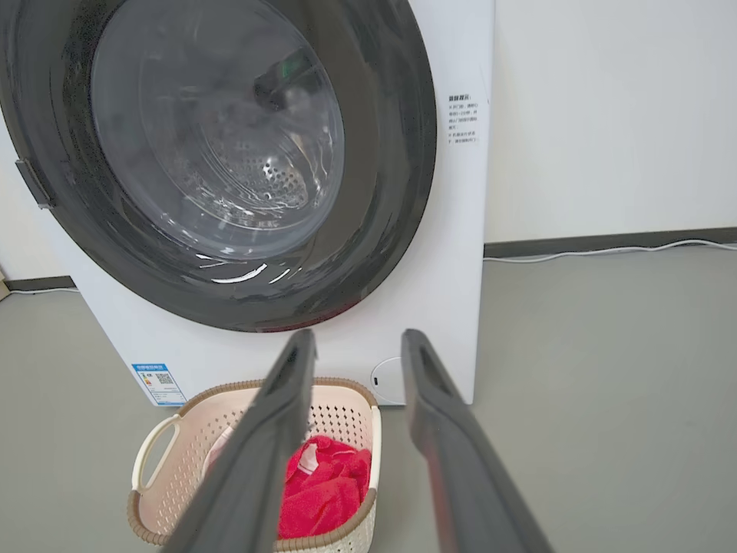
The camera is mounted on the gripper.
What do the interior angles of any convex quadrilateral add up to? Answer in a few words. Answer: 360 degrees
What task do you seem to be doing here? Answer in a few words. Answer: Handling laundry
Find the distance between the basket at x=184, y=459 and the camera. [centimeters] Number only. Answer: 53.9
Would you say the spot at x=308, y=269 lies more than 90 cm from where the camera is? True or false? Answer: false
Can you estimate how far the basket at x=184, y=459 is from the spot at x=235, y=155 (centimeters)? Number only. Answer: 44.3
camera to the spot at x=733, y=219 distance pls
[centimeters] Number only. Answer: 105.0
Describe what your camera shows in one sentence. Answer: Two gripper fingers reach over a cream basket with red fabric in it, in front of a white front-loading washing machine on a grey floor.
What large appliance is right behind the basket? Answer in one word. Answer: Washer
